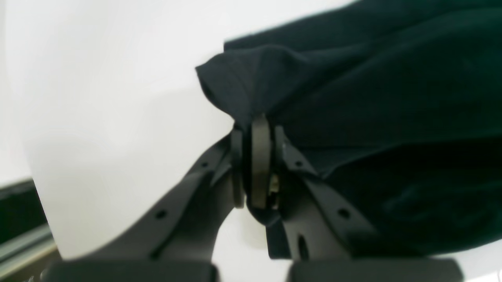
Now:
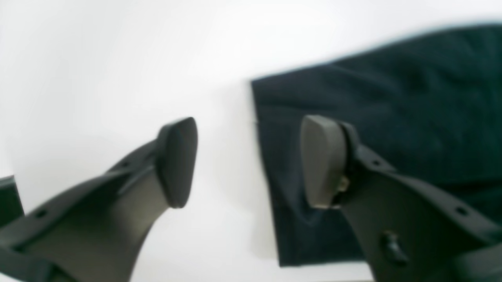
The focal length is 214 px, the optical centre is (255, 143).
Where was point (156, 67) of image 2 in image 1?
[154, 35]
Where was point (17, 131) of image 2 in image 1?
[34, 115]
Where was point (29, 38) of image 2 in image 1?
[34, 18]
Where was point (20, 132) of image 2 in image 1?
[37, 117]
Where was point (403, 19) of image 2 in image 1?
out of view
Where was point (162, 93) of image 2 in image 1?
[163, 64]
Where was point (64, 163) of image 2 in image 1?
[77, 146]
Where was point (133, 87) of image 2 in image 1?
[133, 60]
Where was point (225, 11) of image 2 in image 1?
out of view
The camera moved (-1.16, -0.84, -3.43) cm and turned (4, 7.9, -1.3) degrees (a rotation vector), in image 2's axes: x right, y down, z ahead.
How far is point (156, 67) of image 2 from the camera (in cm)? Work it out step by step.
Match in image 1: (154, 35)
Lens distortion: small
Without the rotation = (154, 35) rotated by (-4, -7.9, 1.3) degrees = (122, 43)
Shift in x = 122 − 156 = -34 px
Pixels from centre = 122 − 255 = -133 px
Depth = (focal length × move right − pixels from centre × move ahead) ÷ shift = (214 × (-1.16) − (-133) × (-3.43)) ÷ (-34) = (-248.24 − 456.19) ÷ (-34) = -704.43 ÷ (-34) = 20.7 cm
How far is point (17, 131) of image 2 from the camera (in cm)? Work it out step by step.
Match in image 1: (34, 115)
Lens distortion: too large to triangulate
Depth ≈ 24.7 cm
